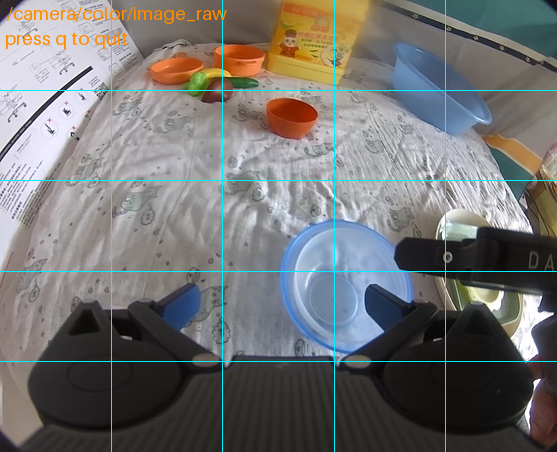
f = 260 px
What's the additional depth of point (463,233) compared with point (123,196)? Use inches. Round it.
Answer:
roughly 2 inches
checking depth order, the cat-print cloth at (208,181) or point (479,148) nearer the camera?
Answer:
the cat-print cloth at (208,181)
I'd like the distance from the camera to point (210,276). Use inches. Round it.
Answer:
roughly 8 inches
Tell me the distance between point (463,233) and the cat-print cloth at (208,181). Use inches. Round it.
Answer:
roughly 12 inches
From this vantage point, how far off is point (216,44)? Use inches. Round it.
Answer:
roughly 18 inches
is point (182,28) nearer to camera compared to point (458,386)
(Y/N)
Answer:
N
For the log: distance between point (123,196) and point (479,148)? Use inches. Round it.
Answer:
roughly 28 inches
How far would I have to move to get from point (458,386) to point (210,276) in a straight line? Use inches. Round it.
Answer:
roughly 7 inches
